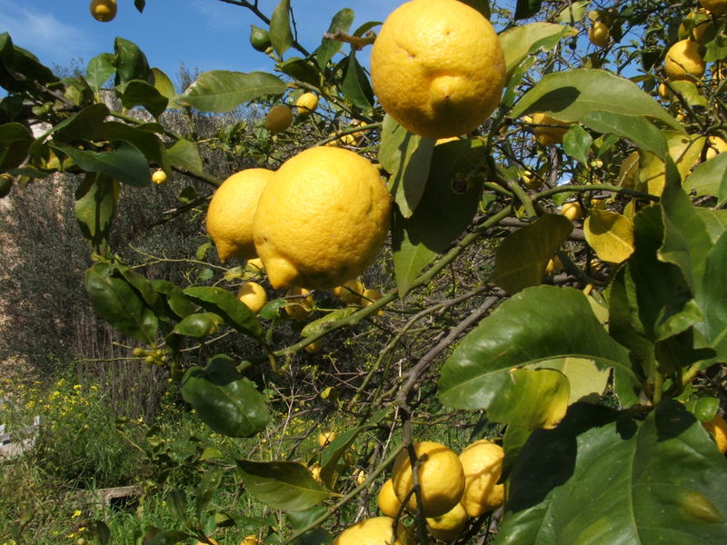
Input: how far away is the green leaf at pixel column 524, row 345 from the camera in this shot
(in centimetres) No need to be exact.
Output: 40 centimetres or so.
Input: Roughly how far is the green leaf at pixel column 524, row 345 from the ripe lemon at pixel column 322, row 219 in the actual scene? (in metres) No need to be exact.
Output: roughly 0.13 metres
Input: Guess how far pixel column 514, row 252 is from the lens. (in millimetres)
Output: About 495 millimetres.
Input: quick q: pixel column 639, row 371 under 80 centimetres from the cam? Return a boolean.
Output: True
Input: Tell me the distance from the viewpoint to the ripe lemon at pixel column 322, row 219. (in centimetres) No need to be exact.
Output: I'd say 45 centimetres.
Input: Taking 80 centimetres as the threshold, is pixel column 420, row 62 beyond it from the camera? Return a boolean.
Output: False
